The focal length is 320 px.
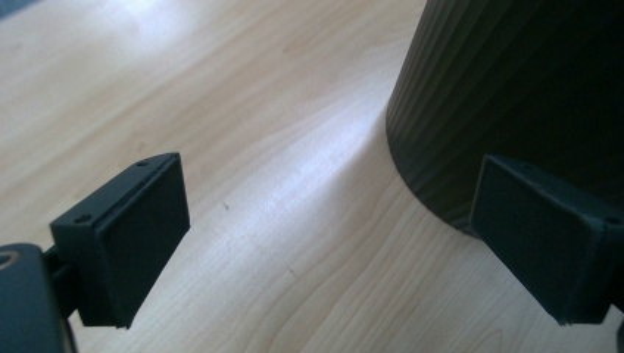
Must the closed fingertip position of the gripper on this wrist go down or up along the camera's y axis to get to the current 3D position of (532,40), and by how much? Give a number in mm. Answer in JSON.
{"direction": "up", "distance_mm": 47}

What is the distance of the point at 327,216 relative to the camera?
0.25 metres

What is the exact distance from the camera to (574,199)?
0.07m

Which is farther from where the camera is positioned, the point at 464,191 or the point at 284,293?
the point at 284,293

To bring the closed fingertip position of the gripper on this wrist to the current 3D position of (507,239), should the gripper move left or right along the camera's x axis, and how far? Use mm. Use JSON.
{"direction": "right", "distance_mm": 47}

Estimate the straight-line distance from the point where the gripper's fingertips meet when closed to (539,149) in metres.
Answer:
0.10

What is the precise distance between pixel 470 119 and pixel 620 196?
0.07 meters

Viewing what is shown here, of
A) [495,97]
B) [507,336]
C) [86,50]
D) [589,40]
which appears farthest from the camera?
[86,50]

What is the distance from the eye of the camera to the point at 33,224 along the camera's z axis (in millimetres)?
239

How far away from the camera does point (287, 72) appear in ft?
0.99

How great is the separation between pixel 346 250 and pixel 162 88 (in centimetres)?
21.6

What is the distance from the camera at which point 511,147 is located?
152mm

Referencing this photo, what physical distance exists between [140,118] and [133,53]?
0.241ft

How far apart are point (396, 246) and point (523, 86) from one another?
150mm

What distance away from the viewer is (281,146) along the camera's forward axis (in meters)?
0.27

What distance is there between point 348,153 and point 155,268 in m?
0.21

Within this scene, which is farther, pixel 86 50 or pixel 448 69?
pixel 86 50

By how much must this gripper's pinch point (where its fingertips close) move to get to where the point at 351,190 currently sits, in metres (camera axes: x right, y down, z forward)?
(0.027, 0.016, 0.154)

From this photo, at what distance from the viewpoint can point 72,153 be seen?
261mm

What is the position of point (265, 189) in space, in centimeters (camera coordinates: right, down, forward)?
(-3.7, 1.0, 25.9)

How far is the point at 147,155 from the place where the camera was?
0.26 metres

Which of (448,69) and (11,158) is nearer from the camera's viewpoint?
(448,69)

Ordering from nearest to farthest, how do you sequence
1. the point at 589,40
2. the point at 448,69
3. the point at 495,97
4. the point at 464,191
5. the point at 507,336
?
the point at 589,40
the point at 495,97
the point at 448,69
the point at 464,191
the point at 507,336

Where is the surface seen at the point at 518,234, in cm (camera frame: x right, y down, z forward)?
(5.2, 1.4, 7.9)

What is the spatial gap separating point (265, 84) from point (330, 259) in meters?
0.17

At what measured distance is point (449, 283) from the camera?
239mm

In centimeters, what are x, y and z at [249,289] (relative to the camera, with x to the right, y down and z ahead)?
(-4.5, 8.1, 23.1)
